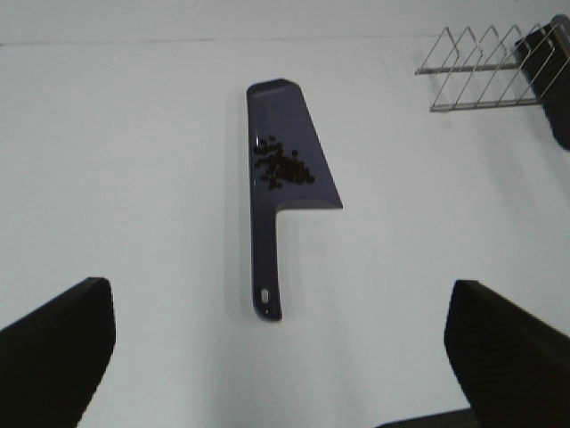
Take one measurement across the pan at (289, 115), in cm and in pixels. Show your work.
Actual size ≈ 11.3 cm
Edge pixels: (251, 201), (340, 198)
Size in pixels = sqrt((340 - 251)^2 + (201 - 198)^2) = 89 px
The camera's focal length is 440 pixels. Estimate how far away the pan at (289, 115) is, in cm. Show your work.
Depth = focal length * actual size / size in pixels = 440 * 11.3 / 89 = 55.9 cm
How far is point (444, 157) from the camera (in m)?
0.609
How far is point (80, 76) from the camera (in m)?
0.613
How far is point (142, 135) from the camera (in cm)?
57.3
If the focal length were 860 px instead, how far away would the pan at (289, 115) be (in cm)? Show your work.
Depth = focal length * actual size / size in pixels = 860 * 11.3 / 89 = 109.2 cm
